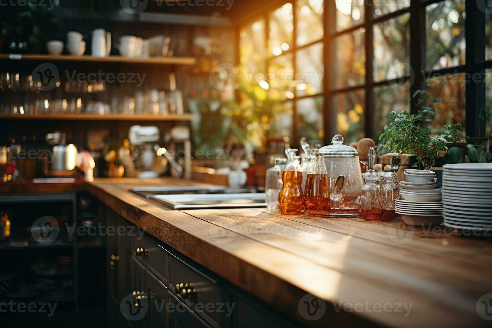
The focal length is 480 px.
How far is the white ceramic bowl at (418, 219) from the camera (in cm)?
126.4
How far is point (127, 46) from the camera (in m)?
4.172
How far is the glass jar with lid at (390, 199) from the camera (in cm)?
140.8
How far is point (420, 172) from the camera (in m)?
1.304
